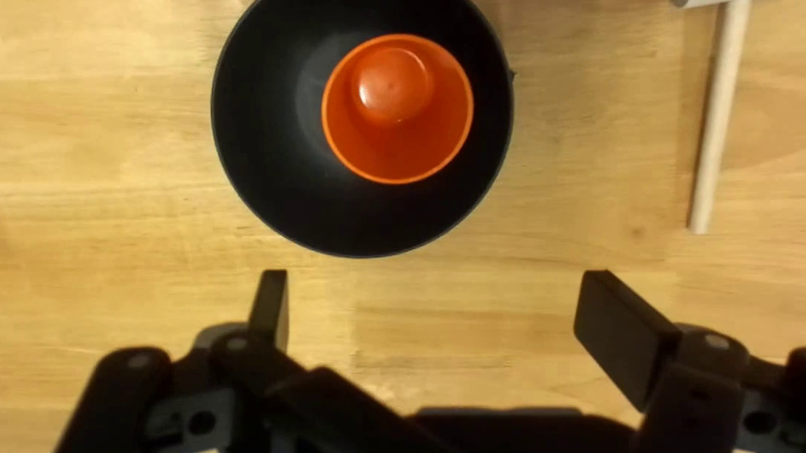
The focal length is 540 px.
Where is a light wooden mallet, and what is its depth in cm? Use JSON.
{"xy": [721, 112], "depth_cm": 34.9}
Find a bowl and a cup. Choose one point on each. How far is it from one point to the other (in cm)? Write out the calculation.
Bowl: pixel (270, 134), depth ≈ 36.8 cm
Cup: pixel (398, 145), depth ≈ 35.3 cm
Offset across the image ≈ 8.6 cm
Depth offset = 36.8 − 35.3 = 1.5 cm
Distance = √(offset across the image² + depth offset²) = √(8.6² + 1.5²) = 8.7 cm
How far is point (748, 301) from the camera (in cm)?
41.7
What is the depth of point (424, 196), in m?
0.370
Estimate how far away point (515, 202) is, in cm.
40.1
